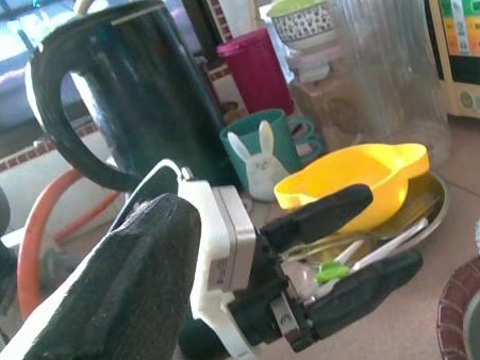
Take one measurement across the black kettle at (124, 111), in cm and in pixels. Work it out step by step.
True size ~ 18.7 cm
Edge pixels: (53, 141), (204, 79)
Apparent size = sqrt((204 - 53)**2 + (141 - 79)**2) = 163 px
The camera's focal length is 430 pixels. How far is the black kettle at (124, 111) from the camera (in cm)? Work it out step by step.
Depth = focal length * true size / apparent size = 430 * 18.7 / 163 = 49.3 cm
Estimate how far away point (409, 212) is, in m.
0.391
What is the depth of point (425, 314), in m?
0.301
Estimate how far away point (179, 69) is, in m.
0.513
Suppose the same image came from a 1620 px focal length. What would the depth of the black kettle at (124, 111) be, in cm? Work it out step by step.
Depth = focal length * true size / apparent size = 1620 * 18.7 / 163 = 185.9 cm
